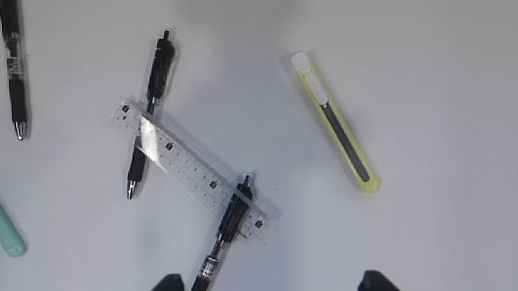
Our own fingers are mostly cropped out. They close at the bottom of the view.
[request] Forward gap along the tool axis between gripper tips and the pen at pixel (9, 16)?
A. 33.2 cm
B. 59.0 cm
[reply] A
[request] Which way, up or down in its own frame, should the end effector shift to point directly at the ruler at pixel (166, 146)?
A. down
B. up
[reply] A
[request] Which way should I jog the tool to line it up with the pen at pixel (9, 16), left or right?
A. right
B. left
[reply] B
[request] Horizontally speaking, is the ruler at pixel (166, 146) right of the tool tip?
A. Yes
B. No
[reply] B
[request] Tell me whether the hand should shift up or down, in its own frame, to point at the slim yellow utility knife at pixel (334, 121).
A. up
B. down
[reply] B
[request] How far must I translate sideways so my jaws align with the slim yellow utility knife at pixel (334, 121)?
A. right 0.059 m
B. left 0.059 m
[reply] A
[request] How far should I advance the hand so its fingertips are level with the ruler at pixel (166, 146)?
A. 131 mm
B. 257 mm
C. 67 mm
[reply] B
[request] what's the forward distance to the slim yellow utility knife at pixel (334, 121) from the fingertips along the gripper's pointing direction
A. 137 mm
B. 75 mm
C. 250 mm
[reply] C
